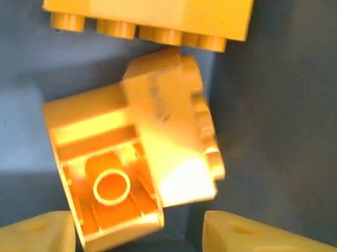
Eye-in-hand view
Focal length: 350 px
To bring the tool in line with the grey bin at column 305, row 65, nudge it right.
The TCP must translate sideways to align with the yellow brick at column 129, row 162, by 0.3 centimeters to the left.
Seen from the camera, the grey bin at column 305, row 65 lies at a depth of 10.0 centimeters.
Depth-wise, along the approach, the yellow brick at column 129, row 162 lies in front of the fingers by 3.5 centimeters.
